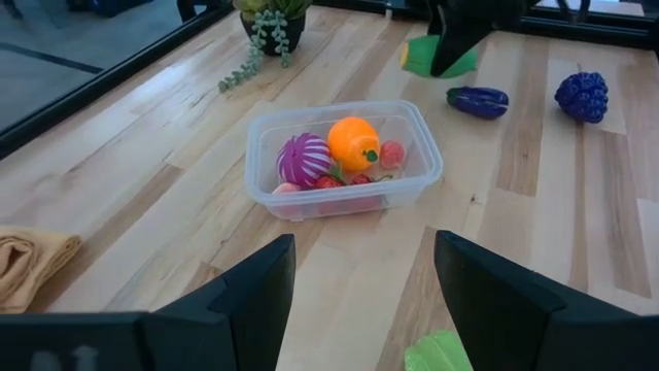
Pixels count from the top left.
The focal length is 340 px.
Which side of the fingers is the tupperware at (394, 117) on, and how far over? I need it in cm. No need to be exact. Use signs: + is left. -6
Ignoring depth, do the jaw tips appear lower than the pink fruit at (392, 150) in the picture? yes
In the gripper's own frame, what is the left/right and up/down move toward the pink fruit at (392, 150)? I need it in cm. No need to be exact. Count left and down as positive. (-5, 3)
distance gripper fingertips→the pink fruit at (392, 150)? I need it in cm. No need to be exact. 26
